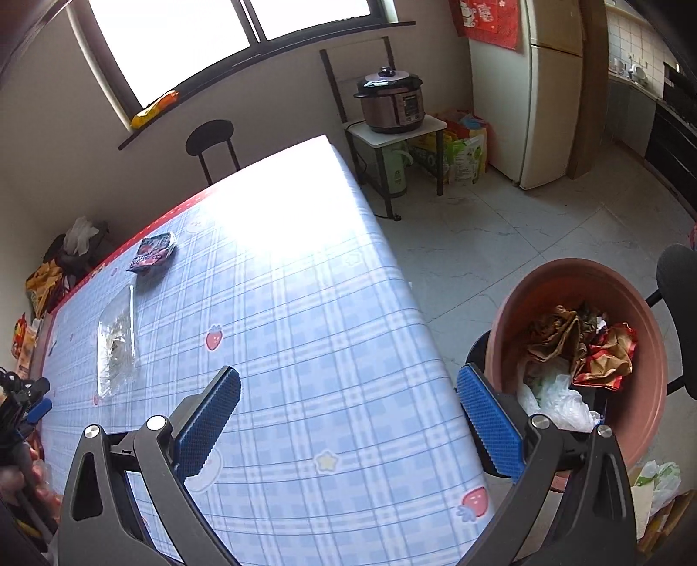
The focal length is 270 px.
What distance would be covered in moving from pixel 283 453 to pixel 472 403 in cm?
16.4

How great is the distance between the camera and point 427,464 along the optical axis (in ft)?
0.509

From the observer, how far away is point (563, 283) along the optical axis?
245 millimetres

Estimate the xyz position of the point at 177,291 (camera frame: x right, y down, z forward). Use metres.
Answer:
(-0.244, 0.002, 0.333)

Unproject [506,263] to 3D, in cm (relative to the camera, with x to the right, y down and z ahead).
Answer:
(70.5, -11.5, 102.8)

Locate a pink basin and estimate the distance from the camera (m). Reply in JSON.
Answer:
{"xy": [566, 279], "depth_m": 0.241}

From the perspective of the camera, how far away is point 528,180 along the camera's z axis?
1140mm

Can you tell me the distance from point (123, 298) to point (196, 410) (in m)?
0.476

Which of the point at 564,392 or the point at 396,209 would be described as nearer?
the point at 564,392

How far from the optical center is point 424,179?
142.2 cm

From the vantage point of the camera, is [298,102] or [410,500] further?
[298,102]

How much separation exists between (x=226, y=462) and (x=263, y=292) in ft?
0.596

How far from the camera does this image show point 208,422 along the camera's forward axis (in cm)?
7.8

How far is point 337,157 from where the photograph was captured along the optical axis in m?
0.409

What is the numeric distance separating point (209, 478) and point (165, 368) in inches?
5.83

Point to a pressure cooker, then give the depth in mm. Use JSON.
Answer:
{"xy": [392, 104], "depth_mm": 871}

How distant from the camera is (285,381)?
0.221 meters

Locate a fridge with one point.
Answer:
(549, 87)

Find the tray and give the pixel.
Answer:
(116, 348)

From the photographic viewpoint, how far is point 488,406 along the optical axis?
0.261 feet

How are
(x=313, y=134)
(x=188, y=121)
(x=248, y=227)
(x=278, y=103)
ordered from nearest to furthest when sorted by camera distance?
(x=248, y=227) < (x=188, y=121) < (x=278, y=103) < (x=313, y=134)
